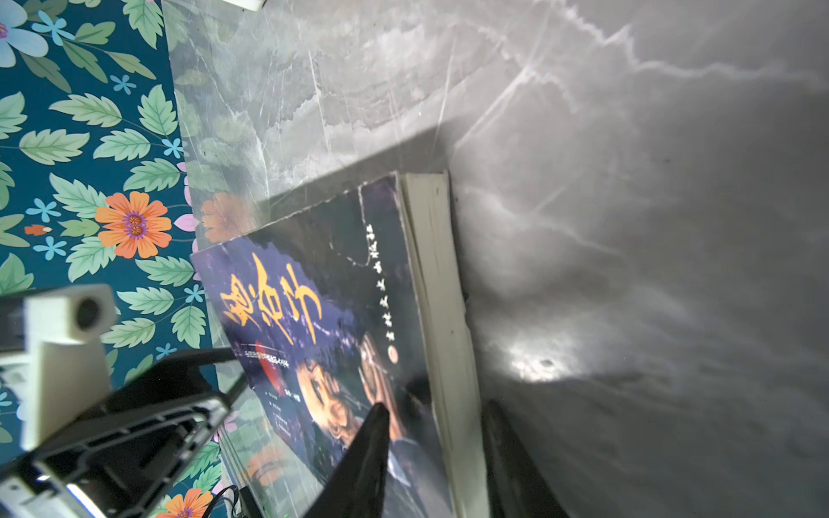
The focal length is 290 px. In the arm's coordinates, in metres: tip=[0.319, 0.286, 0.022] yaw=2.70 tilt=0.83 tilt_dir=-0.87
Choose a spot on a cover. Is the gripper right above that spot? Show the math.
Cover: at (323, 314)
Where the gripper would land: (429, 416)
Error right in the image ≈ -0.051 m
Error up in the image ≈ 0.021 m
Image right, in the arm's axes = (cos(yaw), sin(yaw)) = (cos(2.70), sin(2.70)) = (-0.904, 0.427)
Image up, in the arm's axes = (-sin(yaw), cos(yaw)) = (-0.427, -0.904)
Move = error right × image right + error up × image up = -0.051 × (-0.904, 0.427) + 0.021 × (-0.427, -0.904) = (0.037, -0.041) m
New position = tip + move = (0.319, 0.286) + (0.037, -0.041) = (0.356, 0.245) m
Length of the move = √(0.037² + (-0.041)²) = 0.055 m
Lined up (within 0.02 m)? 0.055 ≥ 0.02, so no
